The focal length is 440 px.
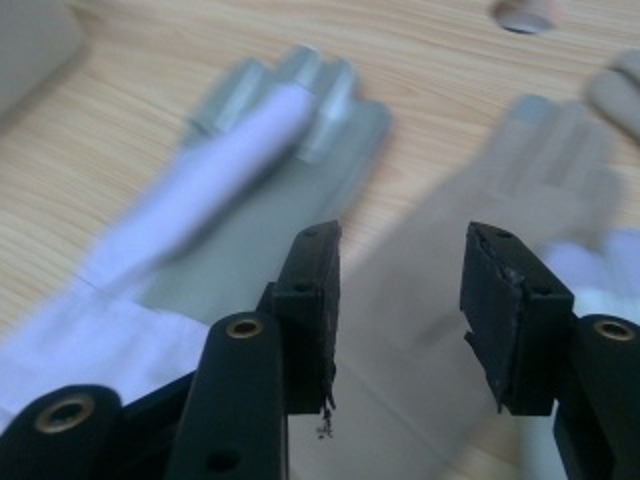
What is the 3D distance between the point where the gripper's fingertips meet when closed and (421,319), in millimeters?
95

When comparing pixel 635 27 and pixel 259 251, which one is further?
pixel 635 27

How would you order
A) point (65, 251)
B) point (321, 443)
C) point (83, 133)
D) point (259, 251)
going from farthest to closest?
1. point (83, 133)
2. point (65, 251)
3. point (259, 251)
4. point (321, 443)

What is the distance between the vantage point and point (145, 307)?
0.200m

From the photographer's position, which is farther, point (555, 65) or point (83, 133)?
point (83, 133)

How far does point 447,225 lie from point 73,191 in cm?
22.6

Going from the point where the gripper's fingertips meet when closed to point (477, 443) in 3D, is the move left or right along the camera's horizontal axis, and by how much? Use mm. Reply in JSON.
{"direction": "right", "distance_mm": 44}

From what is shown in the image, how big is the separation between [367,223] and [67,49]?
0.271 m

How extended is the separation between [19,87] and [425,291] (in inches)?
12.23

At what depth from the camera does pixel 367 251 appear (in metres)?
0.220

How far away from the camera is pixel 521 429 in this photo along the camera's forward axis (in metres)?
0.167

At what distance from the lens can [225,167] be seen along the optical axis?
0.678ft

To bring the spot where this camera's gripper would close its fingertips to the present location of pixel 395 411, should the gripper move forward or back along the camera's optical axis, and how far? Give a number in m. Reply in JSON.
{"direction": "forward", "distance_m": 0.069}

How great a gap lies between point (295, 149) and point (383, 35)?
0.136 metres

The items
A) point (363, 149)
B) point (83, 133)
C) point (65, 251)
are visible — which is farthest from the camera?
point (83, 133)

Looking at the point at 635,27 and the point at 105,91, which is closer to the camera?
the point at 635,27

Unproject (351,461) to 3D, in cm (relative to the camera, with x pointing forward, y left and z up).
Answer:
(17.5, -1.3, -9.0)

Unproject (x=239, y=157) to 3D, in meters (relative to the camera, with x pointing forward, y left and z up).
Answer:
(0.208, 0.037, 0.039)

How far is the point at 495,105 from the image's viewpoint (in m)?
0.254

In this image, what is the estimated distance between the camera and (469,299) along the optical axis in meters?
0.100

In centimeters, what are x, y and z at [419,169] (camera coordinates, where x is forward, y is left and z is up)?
(24.0, -5.6, 4.0)

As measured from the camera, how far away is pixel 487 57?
0.904 feet

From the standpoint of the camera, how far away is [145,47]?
0.344 metres

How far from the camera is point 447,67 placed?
0.908 ft

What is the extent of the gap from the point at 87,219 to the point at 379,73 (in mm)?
202

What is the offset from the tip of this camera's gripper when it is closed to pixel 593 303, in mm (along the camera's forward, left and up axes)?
(38, -80, -15)
